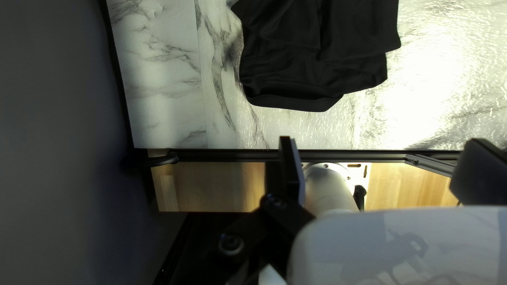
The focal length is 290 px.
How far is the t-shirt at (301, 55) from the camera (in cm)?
49.9
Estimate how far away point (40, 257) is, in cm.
39.8
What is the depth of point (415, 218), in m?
0.074
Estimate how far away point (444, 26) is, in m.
0.481
